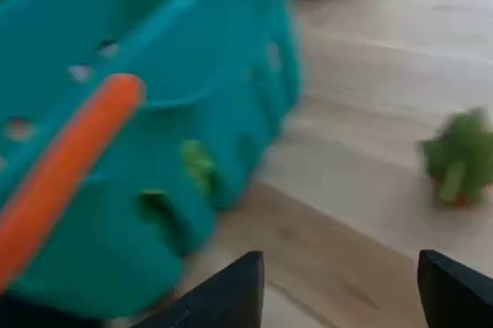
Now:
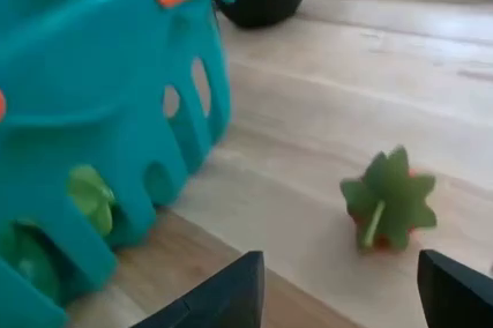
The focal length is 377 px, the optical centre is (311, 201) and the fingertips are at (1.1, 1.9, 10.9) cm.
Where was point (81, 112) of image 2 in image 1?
[188, 94]
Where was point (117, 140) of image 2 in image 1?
[214, 116]
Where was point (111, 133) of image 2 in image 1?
[209, 109]
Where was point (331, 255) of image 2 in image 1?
[408, 212]
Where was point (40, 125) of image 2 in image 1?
[161, 107]
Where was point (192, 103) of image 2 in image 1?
[267, 76]
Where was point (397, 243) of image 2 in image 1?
[471, 198]
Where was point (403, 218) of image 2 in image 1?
[477, 176]
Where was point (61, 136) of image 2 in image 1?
[175, 116]
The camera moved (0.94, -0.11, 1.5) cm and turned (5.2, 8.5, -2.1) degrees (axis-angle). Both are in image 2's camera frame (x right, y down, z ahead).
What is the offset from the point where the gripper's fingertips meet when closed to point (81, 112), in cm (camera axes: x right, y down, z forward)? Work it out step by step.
Same point in image 1: (188, 94)
Lens distortion: small
Without the rotation = (188, 94) rotated by (-5.2, -8.5, 2.1) degrees = (130, 119)
Shift in x = 130 - 81 = 49 px
Pixels from centre = 130 - 311 = -181 px
Depth = (focal length · move right - pixels from centre · move ahead) / shift = (377 · 0.94 - (-181) · 1.5) / 49 = (354.38 - (-271.5)) / 49 = 625.88 / 49 = 12.8 cm
Right of the camera = (x - centre x) · depth / focal length = (81 - 311) · 12.8 / 377 = -7.8 cm
Down from the camera = (y - centre y) · depth / focal length = (112 - 201) · 12.8 / 377 = -3.0 cm
Offset = (right, down, depth) - fingertips = (-7.8, -3.0, 12.8) - (1.1, 1.9, 10.9) = (-8.9, -4.9, 1.9) cm
If I closed now, would that point be between the fingertips? no
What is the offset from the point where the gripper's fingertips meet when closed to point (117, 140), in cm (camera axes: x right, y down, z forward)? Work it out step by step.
Same point in image 1: (214, 116)
Lens distortion: small
Without the rotation = (214, 116) rotated by (-5.2, -8.5, 2.1) degrees = (157, 143)
Shift in x = 157 - 117 = 40 px
Pixels from centre = 157 - 311 = -154 px
Depth = (focal length · move right - pixels from centre · move ahead) / shift = (377 · 0.94 - (-154) · 1.5) / 40 = (354.38 - (-231)) / 40 = 585.38 / 40 = 14.6 cm
Right of the camera = (x - centre x) · depth / focal length = (117 - 311) · 14.6 / 377 = -7.5 cm
Down from the camera = (y - centre y) · depth / focal length = (140 - 201) · 14.6 / 377 = -2.4 cm
Offset = (right, down, depth) - fingertips = (-7.5, -2.4, 14.6) - (1.1, 1.9, 10.9) = (-8.6, -4.3, 3.7) cm
If I closed now, would that point be between the fingertips? no
